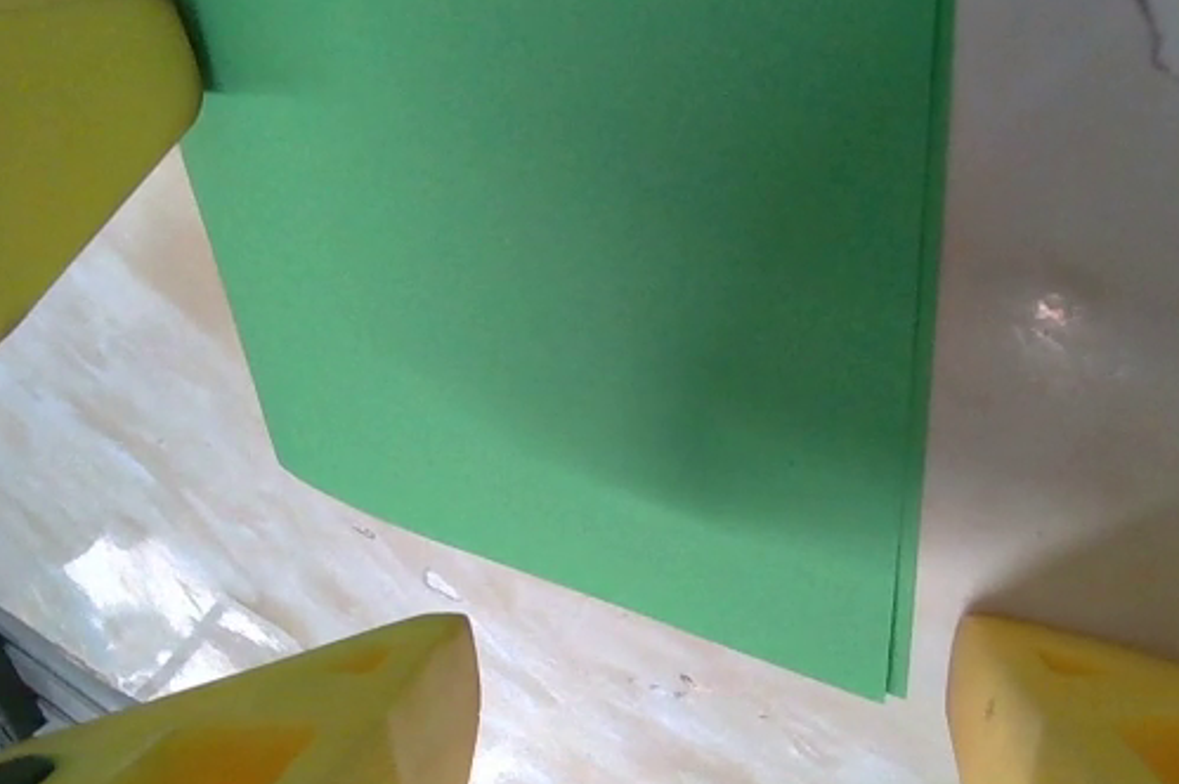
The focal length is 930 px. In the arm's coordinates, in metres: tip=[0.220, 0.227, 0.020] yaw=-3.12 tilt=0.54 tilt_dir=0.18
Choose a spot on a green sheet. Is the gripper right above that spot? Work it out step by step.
Green sheet: at (563, 152)
Spot straight below the gripper: (769, 583)
Gap right in the image ≈ -0.023 m
Gap up in the image ≈ 0.047 m
Image right, in the arm's axes = (cos(yaw), sin(yaw)) = (cos(-3.12), sin(-3.12)) = (-1.000, -0.022)
Image up, in the arm's axes = (-sin(yaw), cos(yaw)) = (0.022, -1.000)
Move = gap right · image right + gap up · image up = -0.023 · (-1.000, -0.022) + 0.047 · (0.022, -1.000) = (0.024, -0.046) m
Target = tip + move = (0.220, 0.227) + (0.024, -0.046) = (0.244, 0.181) m
Distance to move = √(0.024² + (-0.046)²) = 0.052 m
Lined up (within 0.02 m)? 0.052 ≥ 0.02, so no
